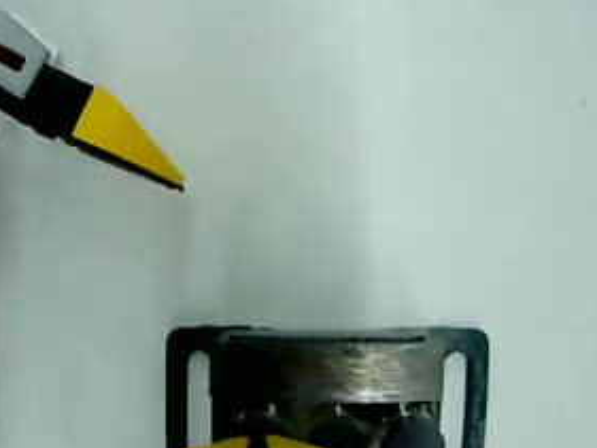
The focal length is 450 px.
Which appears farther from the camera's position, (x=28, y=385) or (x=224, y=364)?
(x=28, y=385)

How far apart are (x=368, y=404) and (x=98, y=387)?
126 millimetres

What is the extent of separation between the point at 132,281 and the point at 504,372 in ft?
0.563

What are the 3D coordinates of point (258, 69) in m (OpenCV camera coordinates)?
(-0.019, -0.076, 0.212)

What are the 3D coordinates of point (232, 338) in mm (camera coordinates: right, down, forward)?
(-22, 38, 146)

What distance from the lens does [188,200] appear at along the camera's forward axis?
200 millimetres

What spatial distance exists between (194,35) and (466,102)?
143 millimetres

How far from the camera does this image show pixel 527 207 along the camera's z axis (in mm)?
190

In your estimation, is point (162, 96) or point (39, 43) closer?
point (39, 43)

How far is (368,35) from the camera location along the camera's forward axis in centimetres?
21.2

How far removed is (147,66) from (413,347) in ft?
0.607

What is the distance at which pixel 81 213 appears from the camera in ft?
0.663

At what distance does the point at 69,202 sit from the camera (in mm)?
204

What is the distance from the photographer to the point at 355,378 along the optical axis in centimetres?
13.9

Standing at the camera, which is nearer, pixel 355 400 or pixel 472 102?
pixel 355 400

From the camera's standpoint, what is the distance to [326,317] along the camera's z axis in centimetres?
18.6

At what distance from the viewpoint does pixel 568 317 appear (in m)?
0.178

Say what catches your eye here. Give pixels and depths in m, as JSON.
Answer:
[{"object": "stoppered vial", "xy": [408, 442], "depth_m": 0.115}]
